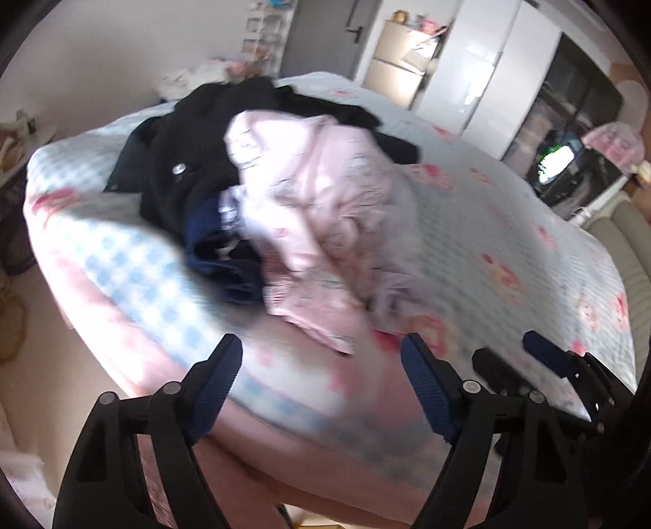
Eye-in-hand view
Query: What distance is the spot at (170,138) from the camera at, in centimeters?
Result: approximately 24.6 cm
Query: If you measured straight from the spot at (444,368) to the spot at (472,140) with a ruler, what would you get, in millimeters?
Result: approximately 2061 mm
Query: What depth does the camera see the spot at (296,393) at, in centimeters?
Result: approximately 16.8 cm
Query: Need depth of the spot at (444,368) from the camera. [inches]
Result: approximately 3.1 in
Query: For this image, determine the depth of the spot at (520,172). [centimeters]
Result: approximately 143.2 cm
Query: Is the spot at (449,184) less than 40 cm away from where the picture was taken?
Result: no
